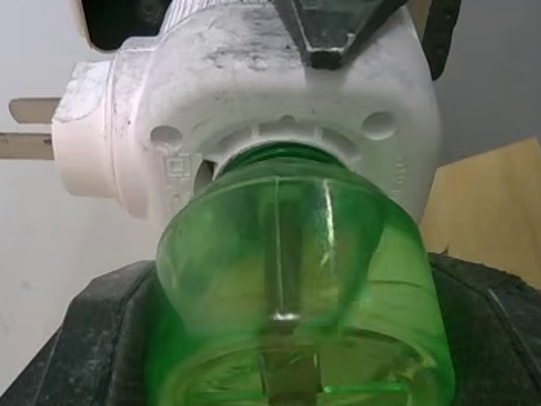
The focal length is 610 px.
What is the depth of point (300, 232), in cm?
8.0
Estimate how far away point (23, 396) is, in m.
0.07
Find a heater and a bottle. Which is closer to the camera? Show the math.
Heater: pixel (269, 89), depth ~ 9.6 cm
Bottle: pixel (289, 336), depth ~ 7.4 cm
Compare the depths: 7.4 < 9.6
Closer: bottle
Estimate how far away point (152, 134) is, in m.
0.10
